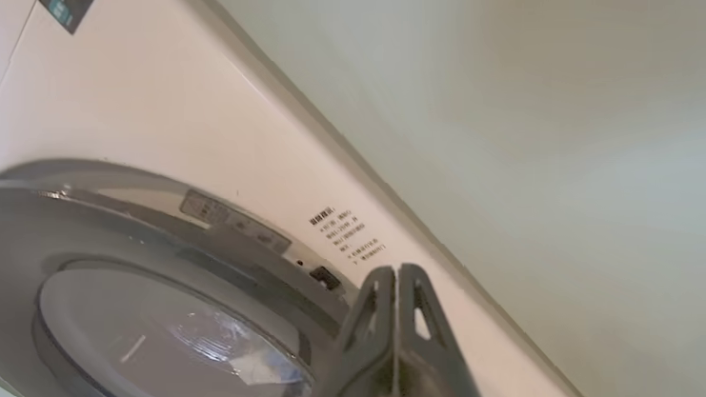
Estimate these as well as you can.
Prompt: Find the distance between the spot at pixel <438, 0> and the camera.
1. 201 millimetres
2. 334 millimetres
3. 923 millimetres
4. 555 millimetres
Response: 1

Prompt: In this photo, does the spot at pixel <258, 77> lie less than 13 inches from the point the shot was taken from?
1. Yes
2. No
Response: 1

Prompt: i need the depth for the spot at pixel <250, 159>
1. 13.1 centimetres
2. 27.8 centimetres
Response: 2

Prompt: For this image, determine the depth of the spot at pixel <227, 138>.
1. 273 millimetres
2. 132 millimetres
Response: 1

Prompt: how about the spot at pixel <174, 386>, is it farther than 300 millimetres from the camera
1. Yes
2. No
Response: 1

